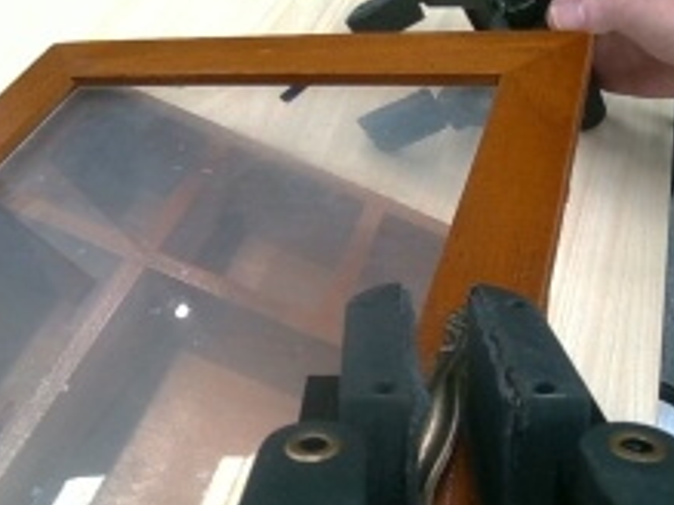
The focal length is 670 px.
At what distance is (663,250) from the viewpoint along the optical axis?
36.8 cm

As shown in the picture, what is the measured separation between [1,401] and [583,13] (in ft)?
0.895

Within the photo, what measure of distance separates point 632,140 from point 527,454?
39.7 cm

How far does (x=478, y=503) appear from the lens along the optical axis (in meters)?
0.090

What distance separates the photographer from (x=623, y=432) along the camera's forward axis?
0.071 metres

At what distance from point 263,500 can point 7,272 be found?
17.5 cm

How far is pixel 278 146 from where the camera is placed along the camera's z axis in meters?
0.225

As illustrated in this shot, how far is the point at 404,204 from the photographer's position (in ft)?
0.636

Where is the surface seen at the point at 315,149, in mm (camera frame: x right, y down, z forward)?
(-7, -33, 220)

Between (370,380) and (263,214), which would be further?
(263,214)

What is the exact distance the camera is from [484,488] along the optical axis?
0.085m

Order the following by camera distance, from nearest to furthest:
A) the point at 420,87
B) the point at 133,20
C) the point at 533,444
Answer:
the point at 533,444 < the point at 420,87 < the point at 133,20

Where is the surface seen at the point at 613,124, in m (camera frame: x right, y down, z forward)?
(0.178, -0.082, 0.426)

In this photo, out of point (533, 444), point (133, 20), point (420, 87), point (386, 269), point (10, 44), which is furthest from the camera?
point (133, 20)

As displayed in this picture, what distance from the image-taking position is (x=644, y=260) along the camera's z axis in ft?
1.181

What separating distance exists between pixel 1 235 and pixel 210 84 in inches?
3.58

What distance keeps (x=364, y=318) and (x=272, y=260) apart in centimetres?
10.0

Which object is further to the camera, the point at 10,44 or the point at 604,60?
the point at 604,60

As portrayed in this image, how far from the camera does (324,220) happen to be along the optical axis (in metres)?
0.198

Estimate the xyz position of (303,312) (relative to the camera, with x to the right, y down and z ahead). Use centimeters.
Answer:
(-0.9, 1.6, 17.8)

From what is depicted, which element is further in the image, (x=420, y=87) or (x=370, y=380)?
(x=420, y=87)

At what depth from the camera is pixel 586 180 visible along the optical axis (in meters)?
0.387

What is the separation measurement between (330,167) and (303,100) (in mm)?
39
